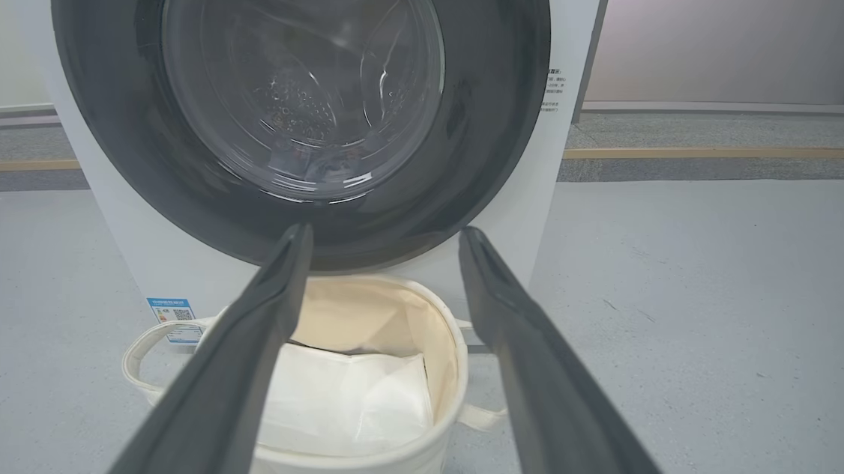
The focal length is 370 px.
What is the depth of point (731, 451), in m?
0.500
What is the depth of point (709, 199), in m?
1.090
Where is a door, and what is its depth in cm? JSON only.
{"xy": [490, 85], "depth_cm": 36.5}
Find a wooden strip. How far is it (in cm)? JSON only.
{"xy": [707, 153], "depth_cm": 115.9}
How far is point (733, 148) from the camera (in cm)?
115.5
